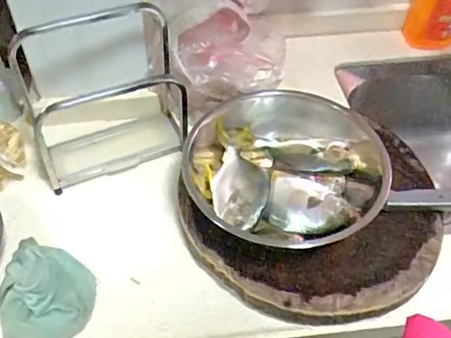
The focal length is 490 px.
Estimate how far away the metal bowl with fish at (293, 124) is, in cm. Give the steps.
Edges: (180, 169), (391, 169)
True size: about 28.6 cm
Size in pixels = 391 - 180 = 211 px
Depth = focal length * true size / size in pixels = 490 * 28.6 / 211 = 66.4 cm
